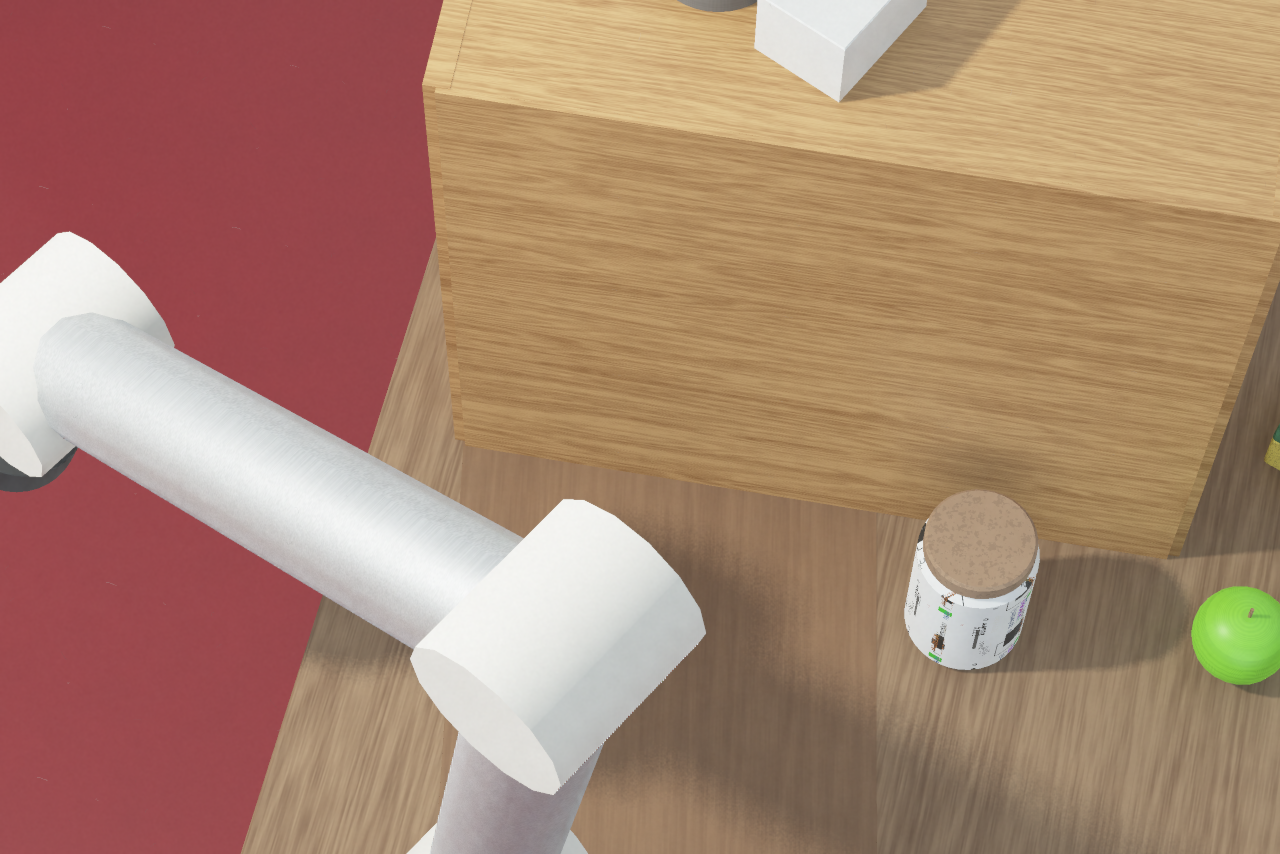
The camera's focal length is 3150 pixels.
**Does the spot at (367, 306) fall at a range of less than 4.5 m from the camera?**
yes

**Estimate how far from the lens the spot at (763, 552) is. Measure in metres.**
2.09

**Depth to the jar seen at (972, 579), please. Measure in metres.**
1.95

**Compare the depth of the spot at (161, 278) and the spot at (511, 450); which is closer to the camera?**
spot at (511, 450)

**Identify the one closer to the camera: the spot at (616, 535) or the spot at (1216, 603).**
spot at (616, 535)

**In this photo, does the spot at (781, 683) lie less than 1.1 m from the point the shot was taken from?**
no

